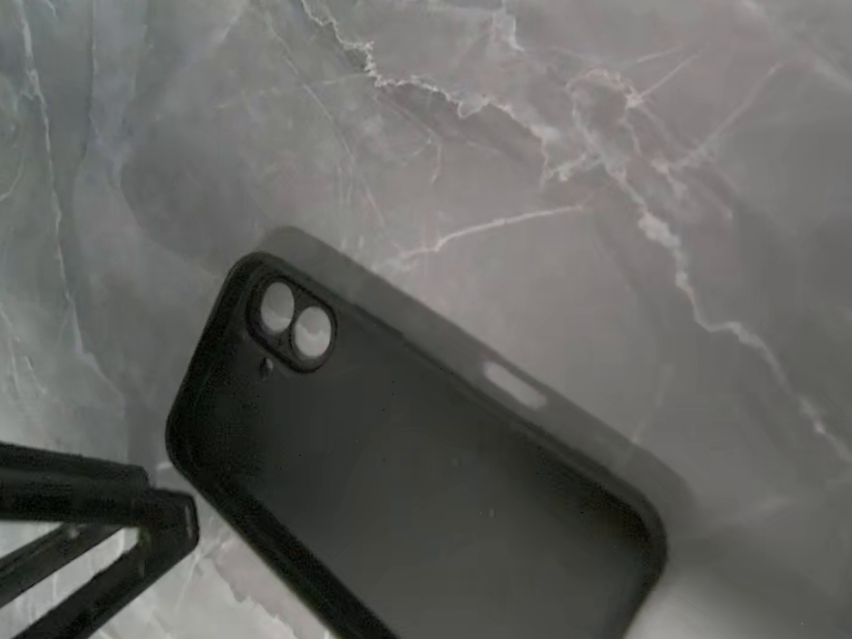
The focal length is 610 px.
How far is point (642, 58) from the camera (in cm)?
15.7
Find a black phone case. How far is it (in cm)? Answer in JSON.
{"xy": [467, 548], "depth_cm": 16.0}
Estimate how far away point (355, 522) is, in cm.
17.7
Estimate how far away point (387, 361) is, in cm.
17.9
